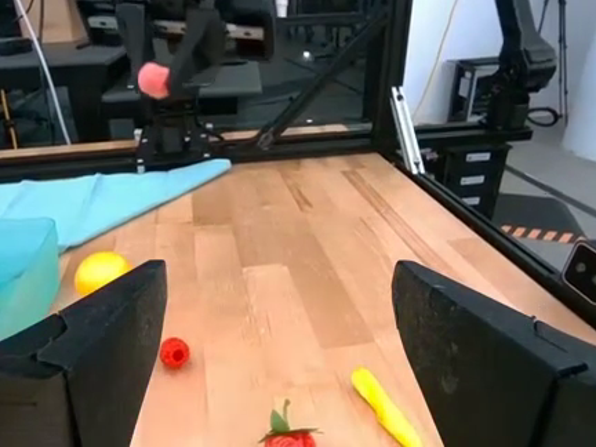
how much left or right till im lined up with the yellow lemon
Left: 13.7 cm.
how much left or right till im lined up with the container at (3, 253)
Left: 25.3 cm.
How far forward must the end effector still travel before its fingertips draw level with the yellow lemon?
26.7 cm.
how far forward must the claw go to be level with the container at (3, 253)
30.9 cm.
